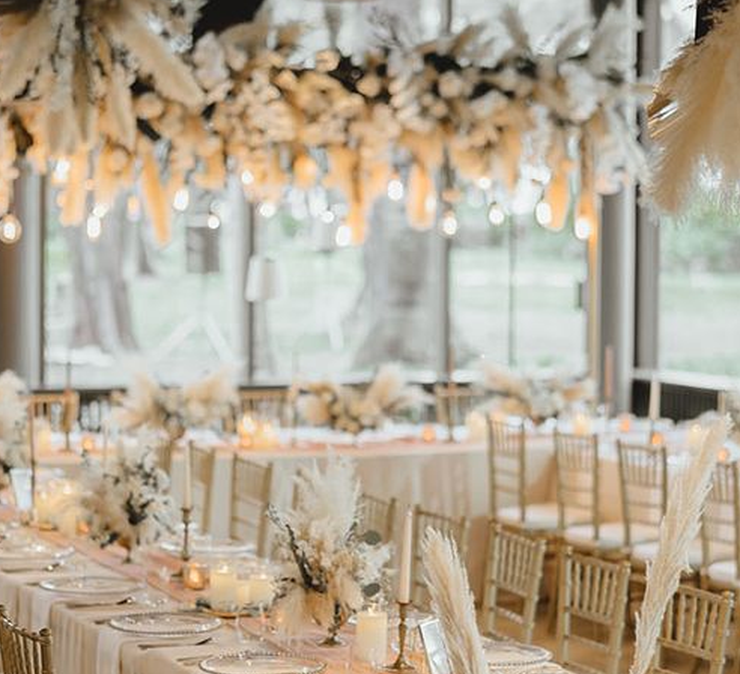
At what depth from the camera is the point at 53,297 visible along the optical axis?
41.5ft

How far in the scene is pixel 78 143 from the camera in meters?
5.83

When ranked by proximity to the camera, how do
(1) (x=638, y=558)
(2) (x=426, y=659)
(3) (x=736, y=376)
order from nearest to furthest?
(2) (x=426, y=659) → (1) (x=638, y=558) → (3) (x=736, y=376)

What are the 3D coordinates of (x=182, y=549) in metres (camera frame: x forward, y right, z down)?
(6.41, -0.65, 0.74)

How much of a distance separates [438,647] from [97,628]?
3.90 feet

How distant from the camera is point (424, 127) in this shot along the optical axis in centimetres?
1023

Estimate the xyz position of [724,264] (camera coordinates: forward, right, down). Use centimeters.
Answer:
(1303, 247, -51)

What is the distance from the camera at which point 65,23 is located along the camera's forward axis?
549 centimetres

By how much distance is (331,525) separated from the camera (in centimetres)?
497

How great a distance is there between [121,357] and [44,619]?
702cm

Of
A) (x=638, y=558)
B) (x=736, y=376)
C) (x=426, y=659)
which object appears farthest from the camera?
(x=736, y=376)

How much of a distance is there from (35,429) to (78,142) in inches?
152

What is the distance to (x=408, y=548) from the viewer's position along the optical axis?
4533 mm

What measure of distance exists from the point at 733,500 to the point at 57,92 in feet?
14.0

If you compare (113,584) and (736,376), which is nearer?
(113,584)

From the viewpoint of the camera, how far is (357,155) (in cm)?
1028

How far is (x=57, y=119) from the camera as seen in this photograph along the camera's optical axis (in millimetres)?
5699

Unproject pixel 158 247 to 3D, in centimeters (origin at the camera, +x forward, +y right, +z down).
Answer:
(1276, -146, -62)

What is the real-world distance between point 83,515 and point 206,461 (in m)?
2.41

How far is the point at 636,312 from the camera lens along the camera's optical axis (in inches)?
532

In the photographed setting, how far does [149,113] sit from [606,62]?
264 cm

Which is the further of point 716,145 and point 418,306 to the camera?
point 418,306

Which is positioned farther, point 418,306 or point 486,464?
point 418,306
